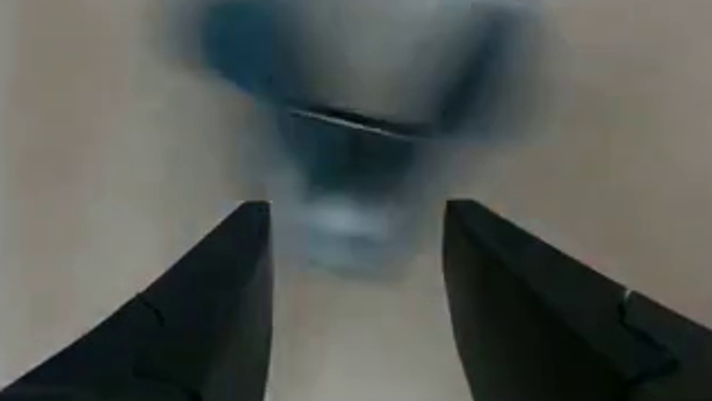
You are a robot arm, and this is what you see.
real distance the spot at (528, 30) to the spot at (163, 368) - 9.0 cm
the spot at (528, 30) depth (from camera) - 12.6 cm
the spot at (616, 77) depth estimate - 12.4 cm
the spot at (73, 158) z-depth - 14.4 cm
